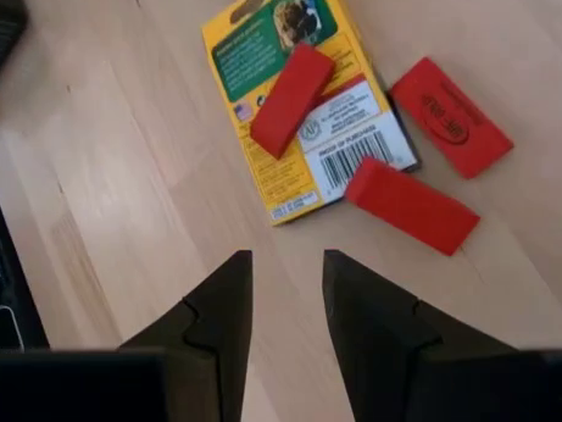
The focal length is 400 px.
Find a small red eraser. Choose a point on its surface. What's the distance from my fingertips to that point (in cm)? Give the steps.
Where the fingertips would meet: at (292, 268), depth ≈ 10.9 cm
Small red eraser: at (460, 129), depth ≈ 15.0 cm
Ahead = object depth - fingertip depth = 15.0 - 10.9 = 4.1 cm
Right of the fingertips ≈ 6.8 cm
Down from the fingertips ≈ -4.6 cm
Total distance = √(ahead² + right² + down²) = √(4.1² + 6.8² + (-4.6)²) = 9.2 cm
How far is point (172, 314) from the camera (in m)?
0.069
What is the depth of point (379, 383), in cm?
7.0
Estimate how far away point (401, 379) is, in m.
0.062
